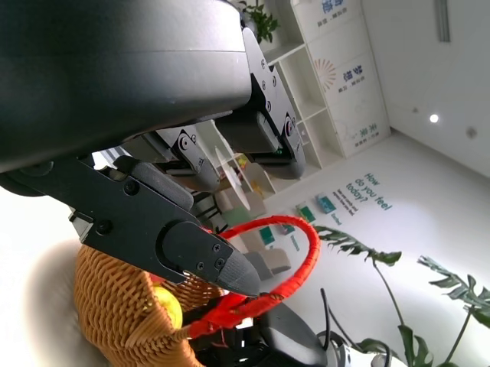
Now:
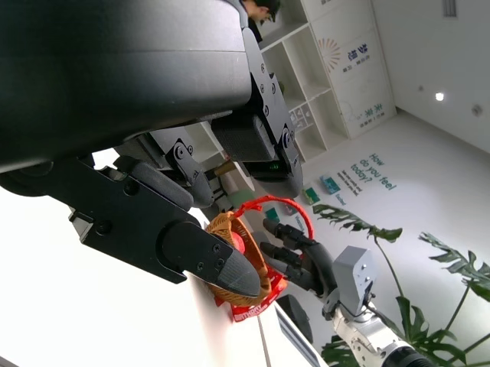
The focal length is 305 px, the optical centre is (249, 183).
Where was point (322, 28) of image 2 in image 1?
[318, 49]
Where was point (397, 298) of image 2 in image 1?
[399, 327]
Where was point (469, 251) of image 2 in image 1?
[469, 276]
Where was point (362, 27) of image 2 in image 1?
[357, 49]
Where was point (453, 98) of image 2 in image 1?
[448, 120]
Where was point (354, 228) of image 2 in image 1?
[353, 252]
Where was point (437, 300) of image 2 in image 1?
[437, 325]
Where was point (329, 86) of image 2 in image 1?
[324, 105]
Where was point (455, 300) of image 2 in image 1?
[455, 326]
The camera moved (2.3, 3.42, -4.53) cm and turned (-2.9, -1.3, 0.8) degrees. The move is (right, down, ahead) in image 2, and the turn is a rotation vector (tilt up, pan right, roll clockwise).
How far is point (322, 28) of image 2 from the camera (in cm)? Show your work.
Same point in image 1: (318, 49)
Lens distortion: small
Without the rotation = (318, 49) rotated by (2.9, 1.3, -0.8) degrees = (325, 28)
Shift in x = 325 - 322 = 3 px, too small to triangulate
Estimated depth ≈ 341.7 cm
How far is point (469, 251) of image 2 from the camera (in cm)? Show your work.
Same point in image 1: (469, 276)
Lens distortion: small
Without the rotation = (469, 276) rotated by (2.9, 1.3, -0.8) degrees = (478, 258)
Shift in x = 478 - 469 = 9 px, too small to triangulate
Estimated depth ≈ 214.0 cm
